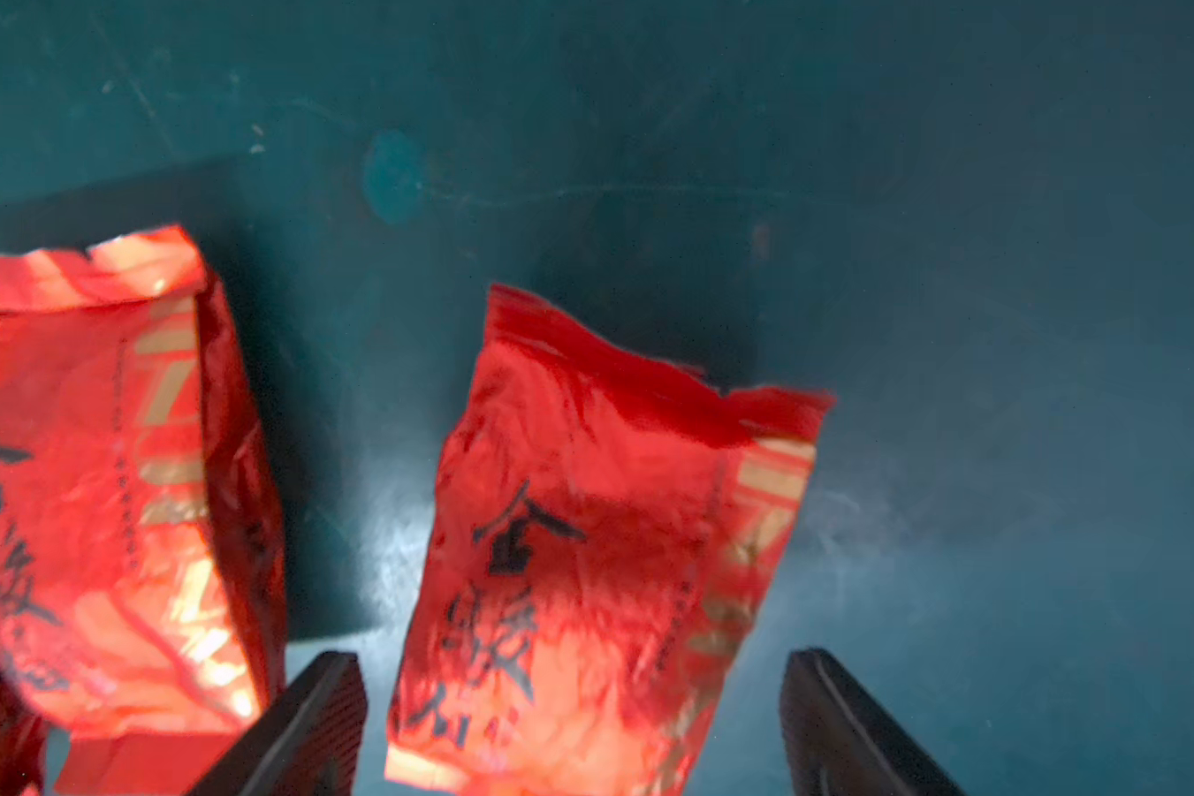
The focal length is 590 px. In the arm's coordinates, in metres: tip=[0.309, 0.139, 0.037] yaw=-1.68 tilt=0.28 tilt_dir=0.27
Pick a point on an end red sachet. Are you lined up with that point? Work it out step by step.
End red sachet: pixel (599, 572)
Going straight down, the gripper lands at: (561, 692)
Gap right in the picture ~ 0.006 m
Gap up in the picture ~ 0.023 m
Picture right, in the arm's axes = (cos(yaw), sin(yaw)) = (cos(-1.68), sin(-1.68)) = (-0.109, -0.994)
Picture up, in the arm's axes = (-sin(yaw), cos(yaw)) = (0.994, -0.109)
Move = gap right * picture right + gap up * picture up = 0.006 * (-0.109, -0.994) + 0.023 * (0.994, -0.109) = (0.022, -0.008) m
Target = tip + move = (0.309, 0.139) + (0.022, -0.008) = (0.331, 0.131) m
Distance to move = sqrt(0.022**2 + (-0.008)**2) = 0.023 m
Lined up (within 0.02 m)? 0.023 >= 0.02, so no
